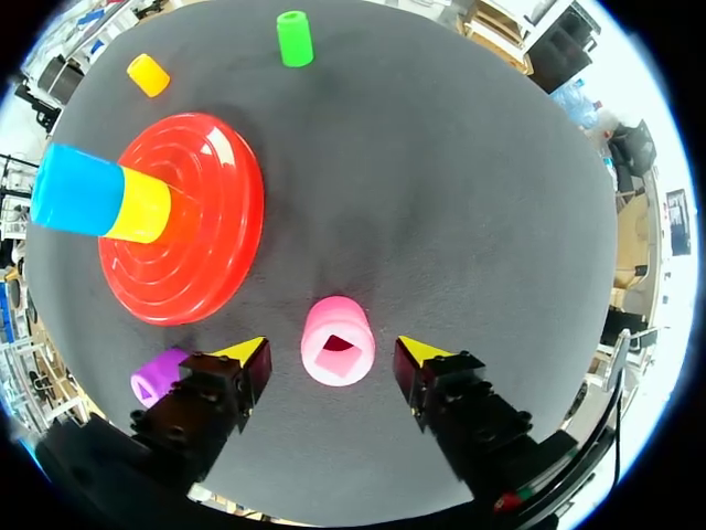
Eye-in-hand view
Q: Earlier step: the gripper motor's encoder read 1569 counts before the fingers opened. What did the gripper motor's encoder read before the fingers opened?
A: 1569 counts
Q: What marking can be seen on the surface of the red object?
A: It has concentric circular ridges on its surface.
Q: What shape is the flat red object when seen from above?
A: It is round, like a disc or plate.
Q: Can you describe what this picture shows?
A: A two-fingered gripper with yellow tips is held over a dark grey tabletop with a round red object and several colourful plastic pieces on it, in a cluttered room.
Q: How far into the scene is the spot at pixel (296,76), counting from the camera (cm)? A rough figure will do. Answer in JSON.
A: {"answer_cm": 15}
